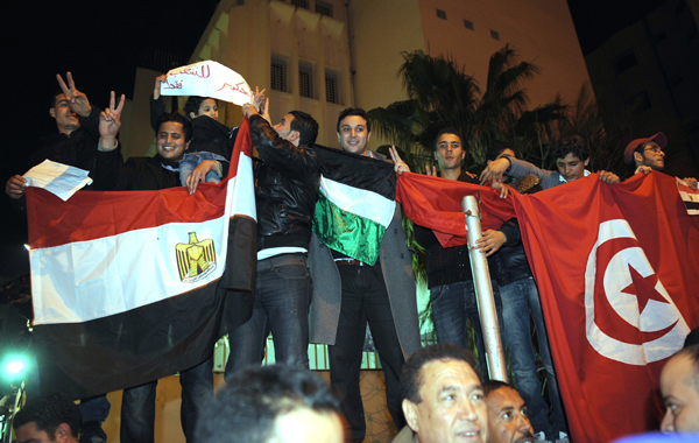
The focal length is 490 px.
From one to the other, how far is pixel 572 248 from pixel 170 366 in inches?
118

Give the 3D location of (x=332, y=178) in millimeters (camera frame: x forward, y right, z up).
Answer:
(3795, -131, 331)

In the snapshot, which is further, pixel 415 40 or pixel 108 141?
pixel 415 40

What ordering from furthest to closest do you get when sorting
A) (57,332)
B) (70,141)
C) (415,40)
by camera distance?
(415,40) > (70,141) > (57,332)

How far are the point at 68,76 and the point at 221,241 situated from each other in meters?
1.69

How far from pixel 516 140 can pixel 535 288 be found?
613cm

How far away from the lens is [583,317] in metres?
3.49

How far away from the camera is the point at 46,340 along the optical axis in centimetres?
301

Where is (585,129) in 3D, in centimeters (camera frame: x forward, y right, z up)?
(946, 457, 177)

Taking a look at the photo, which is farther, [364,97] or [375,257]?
[364,97]

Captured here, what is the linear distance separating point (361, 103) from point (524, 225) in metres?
12.6

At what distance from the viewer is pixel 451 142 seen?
14.0ft

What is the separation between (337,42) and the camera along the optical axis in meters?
16.5

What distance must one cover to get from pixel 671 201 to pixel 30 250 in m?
5.03

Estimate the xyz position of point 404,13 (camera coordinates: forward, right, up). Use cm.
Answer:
(1420, 161, 605)

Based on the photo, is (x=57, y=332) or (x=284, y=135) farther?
(x=284, y=135)

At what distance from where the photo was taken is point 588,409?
314 centimetres

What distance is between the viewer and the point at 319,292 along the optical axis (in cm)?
342

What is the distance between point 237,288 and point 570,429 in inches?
89.5

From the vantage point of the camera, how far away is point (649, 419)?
3.21 metres

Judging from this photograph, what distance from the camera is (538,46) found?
1566cm

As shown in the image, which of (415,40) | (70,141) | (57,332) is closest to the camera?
(57,332)

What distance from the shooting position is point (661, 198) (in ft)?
13.8
